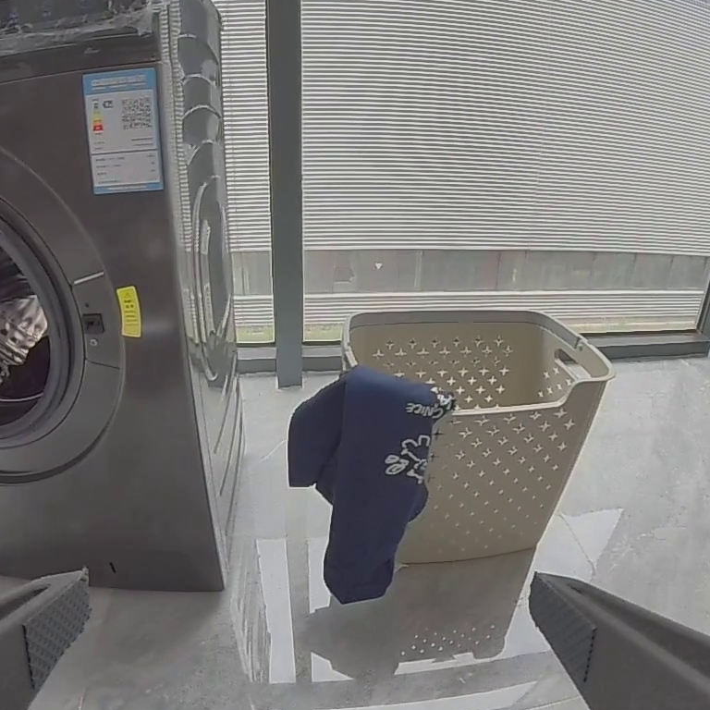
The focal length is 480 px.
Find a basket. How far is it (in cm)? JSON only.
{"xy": [527, 384], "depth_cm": 83.0}
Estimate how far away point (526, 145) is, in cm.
115.1
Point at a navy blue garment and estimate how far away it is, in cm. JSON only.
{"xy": [361, 438], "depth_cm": 57.5}
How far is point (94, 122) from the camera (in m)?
0.391
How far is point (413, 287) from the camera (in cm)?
131.1
